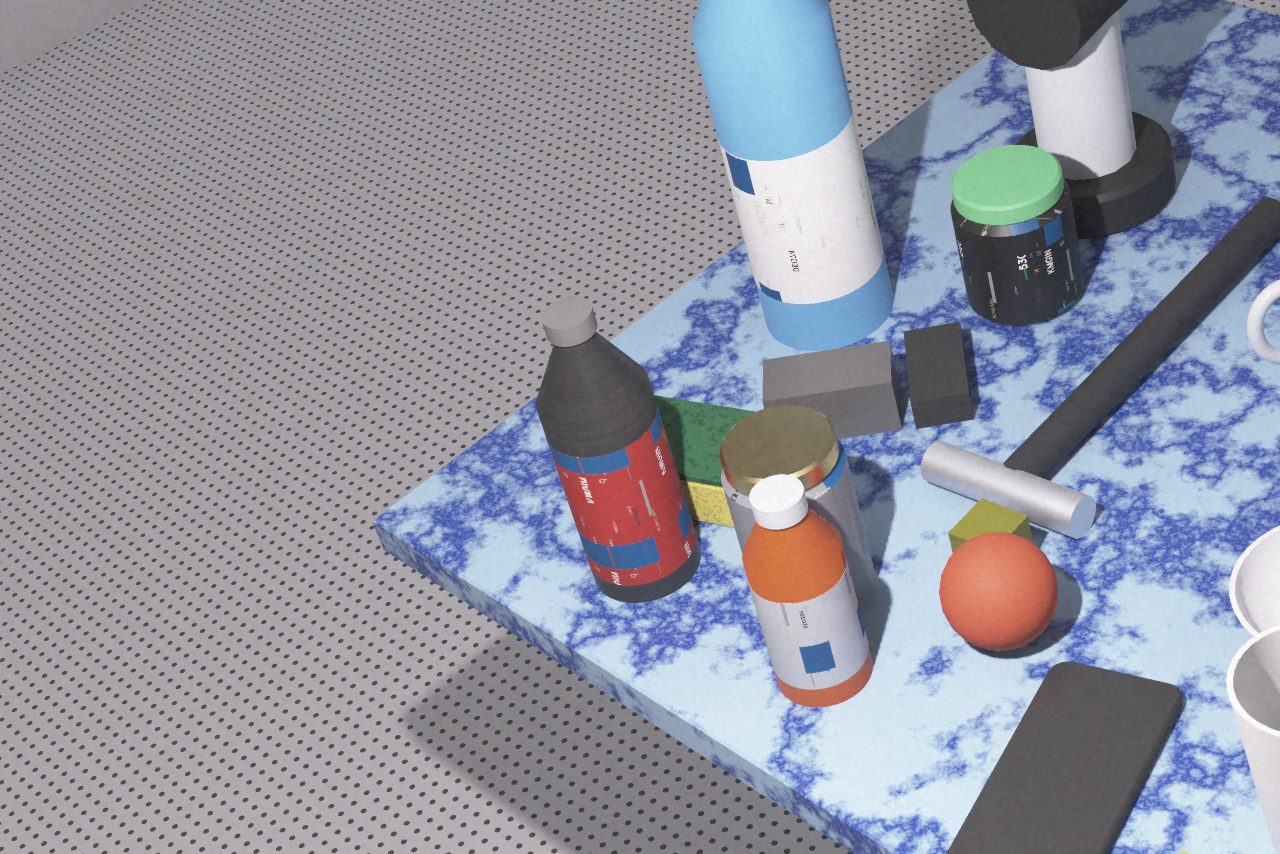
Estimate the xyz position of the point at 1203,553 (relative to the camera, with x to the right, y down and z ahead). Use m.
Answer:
(0.325, 0.073, 1.463)

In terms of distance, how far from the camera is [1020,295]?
163.7cm

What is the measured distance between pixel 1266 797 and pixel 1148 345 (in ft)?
1.324

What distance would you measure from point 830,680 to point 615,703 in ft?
3.593

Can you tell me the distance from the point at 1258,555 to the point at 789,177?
1.271ft

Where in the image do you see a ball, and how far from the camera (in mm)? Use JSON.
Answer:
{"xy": [998, 591], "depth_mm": 1399}

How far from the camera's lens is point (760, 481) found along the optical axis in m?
1.387

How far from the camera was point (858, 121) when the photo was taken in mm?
3194

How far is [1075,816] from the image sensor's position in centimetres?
132.8

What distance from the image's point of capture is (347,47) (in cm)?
365.3

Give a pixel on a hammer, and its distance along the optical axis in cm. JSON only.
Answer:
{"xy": [1099, 393], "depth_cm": 155.6}

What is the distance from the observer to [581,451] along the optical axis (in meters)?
1.470

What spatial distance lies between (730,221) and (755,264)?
1428 millimetres

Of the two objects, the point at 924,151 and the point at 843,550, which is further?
the point at 924,151

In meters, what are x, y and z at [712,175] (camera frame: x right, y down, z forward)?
(0.091, -0.315, 3.179)

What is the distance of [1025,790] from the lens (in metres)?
1.349

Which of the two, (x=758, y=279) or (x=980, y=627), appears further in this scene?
(x=758, y=279)

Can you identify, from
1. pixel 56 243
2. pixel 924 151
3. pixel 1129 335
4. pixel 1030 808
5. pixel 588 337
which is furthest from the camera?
pixel 56 243

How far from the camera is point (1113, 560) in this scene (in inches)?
58.12
